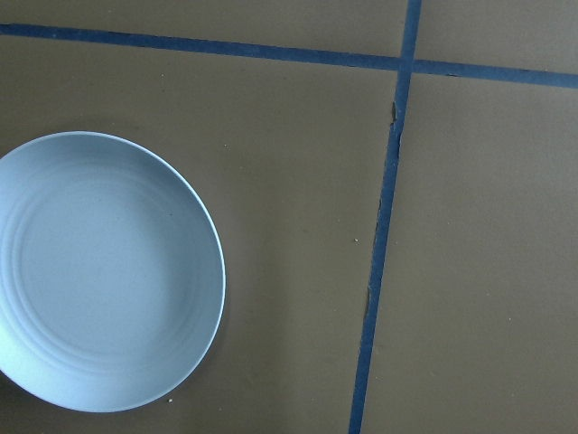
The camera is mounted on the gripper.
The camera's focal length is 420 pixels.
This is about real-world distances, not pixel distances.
What distance is there between the spot at pixel column 306, row 45 and the spot at pixel column 135, row 49? No need to be exact.
It's about 14 centimetres.

What distance is there between the spot at pixel column 532, row 392 and the spot at pixel column 216, row 14? No need to be exact.
It's about 40 centimetres.

What distance is there between the spot at pixel column 493, row 47 and the spot at pixel column 382, row 361? No need to be exact.
It's about 27 centimetres.

Report the depth value at the spot at pixel column 493, row 47. No need to be exact.
I'd estimate 32 centimetres.

At what distance from the camera does the spot at pixel column 396, row 81 appear? No need to be exact.
Around 33 centimetres.

What depth does the camera see the spot at pixel column 306, row 45 at? No need to be exact.
33 centimetres from the camera.

